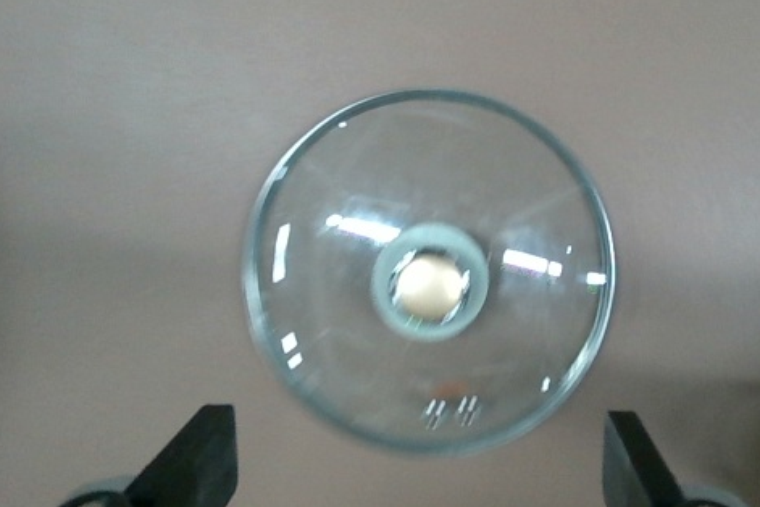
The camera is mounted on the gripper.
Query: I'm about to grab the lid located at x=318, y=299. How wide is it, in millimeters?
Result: Around 241 millimeters across.
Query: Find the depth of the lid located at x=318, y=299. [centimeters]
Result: The depth is 40.4 centimeters.
